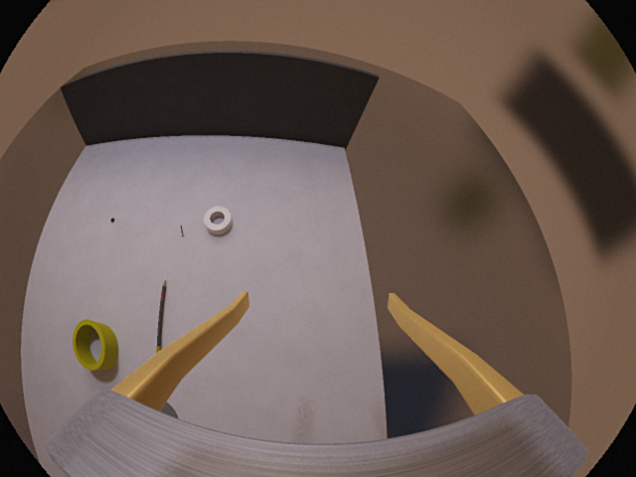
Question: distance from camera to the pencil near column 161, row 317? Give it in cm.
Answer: 32 centimetres

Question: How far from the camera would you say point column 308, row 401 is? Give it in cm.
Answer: 33 centimetres

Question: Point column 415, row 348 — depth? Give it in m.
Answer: 1.11 metres

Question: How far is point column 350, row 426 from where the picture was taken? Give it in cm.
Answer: 32 centimetres

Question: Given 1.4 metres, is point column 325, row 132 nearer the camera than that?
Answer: yes

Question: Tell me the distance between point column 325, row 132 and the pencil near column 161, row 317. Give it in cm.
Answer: 62 centimetres

